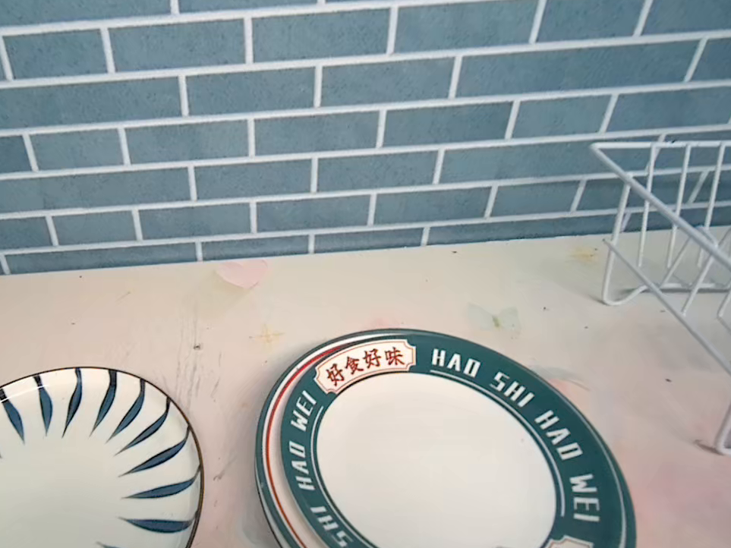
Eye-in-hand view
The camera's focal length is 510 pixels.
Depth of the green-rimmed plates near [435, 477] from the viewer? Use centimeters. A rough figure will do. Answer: Approximately 33 cm.
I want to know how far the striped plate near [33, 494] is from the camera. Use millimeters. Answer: 284 mm or so.
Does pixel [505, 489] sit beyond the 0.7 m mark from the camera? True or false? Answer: false
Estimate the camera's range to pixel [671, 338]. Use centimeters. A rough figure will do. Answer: Roughly 49 cm.
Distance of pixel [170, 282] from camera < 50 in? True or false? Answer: true
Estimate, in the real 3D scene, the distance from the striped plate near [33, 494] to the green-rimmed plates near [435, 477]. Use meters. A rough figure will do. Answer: roughly 0.25 m
